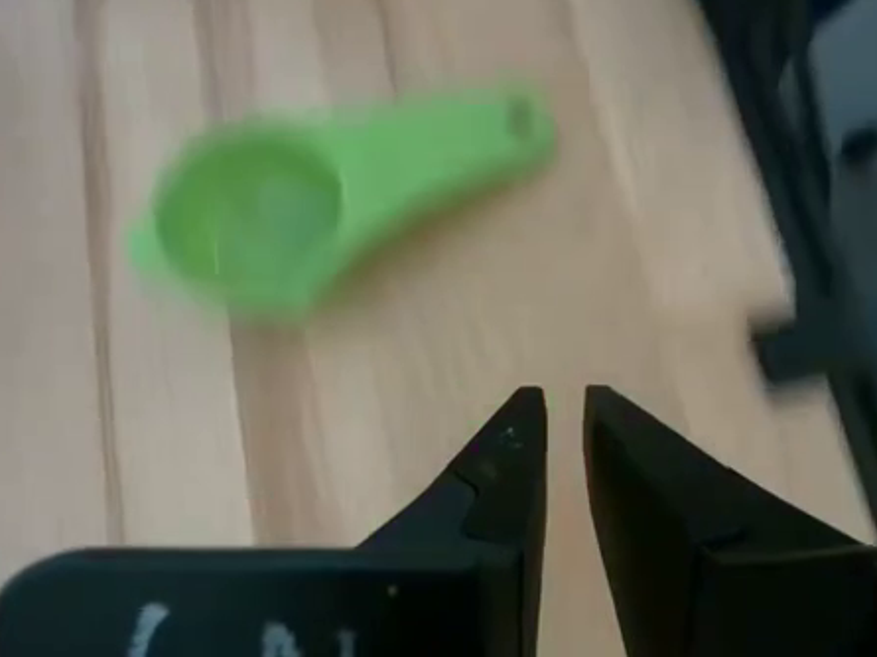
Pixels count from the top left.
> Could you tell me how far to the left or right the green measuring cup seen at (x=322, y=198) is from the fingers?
6.5 centimetres left, roughly.
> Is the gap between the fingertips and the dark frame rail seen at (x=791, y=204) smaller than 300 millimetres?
Yes
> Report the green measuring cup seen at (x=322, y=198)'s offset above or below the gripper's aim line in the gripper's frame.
Move 2.0 centimetres up.
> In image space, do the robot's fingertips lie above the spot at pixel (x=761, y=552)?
Yes.
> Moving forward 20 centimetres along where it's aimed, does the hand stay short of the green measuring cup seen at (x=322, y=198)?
No
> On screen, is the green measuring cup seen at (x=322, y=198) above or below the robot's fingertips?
In the shot, the green measuring cup seen at (x=322, y=198) is above the robot's fingertips.
